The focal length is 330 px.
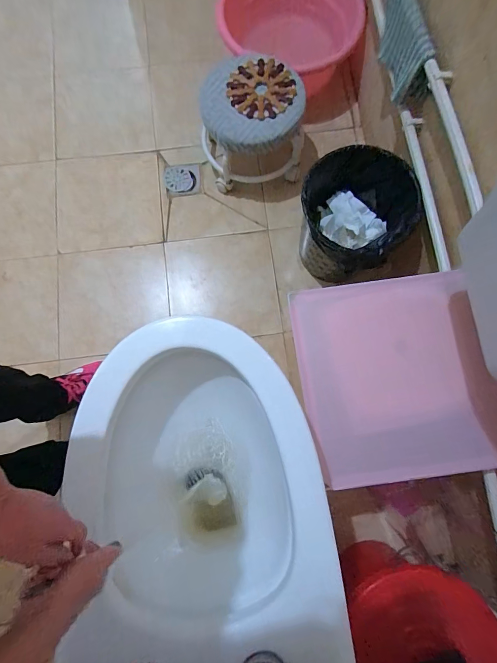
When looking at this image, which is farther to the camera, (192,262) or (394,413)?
(192,262)

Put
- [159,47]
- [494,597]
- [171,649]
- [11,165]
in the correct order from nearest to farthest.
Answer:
[171,649], [494,597], [11,165], [159,47]

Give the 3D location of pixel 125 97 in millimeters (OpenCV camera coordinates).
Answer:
(-382, -727, 1019)

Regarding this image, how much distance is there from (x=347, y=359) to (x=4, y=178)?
3.593 ft

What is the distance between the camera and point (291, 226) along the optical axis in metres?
0.912

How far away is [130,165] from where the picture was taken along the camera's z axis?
0.978 meters

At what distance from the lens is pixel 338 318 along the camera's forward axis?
0.595 metres

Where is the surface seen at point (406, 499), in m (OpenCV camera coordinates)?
(0.370, 0.395, 0.769)

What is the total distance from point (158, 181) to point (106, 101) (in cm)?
34.5

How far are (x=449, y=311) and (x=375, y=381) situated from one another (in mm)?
181

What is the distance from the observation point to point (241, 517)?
59.1 centimetres

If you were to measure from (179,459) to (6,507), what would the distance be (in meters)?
0.316

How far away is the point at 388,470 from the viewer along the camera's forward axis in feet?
1.815

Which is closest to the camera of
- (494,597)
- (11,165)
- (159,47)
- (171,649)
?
(171,649)

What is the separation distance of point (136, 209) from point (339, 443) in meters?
0.825

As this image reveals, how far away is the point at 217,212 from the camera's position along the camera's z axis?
0.938m

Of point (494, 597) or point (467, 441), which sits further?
point (494, 597)

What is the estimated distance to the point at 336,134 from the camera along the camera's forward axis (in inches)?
38.40

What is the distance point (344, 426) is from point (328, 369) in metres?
0.104

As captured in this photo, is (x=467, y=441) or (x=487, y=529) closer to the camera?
(x=467, y=441)

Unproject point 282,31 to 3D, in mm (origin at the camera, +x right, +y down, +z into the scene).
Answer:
(108, -946, 1036)

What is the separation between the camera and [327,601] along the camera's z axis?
429 millimetres

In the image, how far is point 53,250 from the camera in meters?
0.911
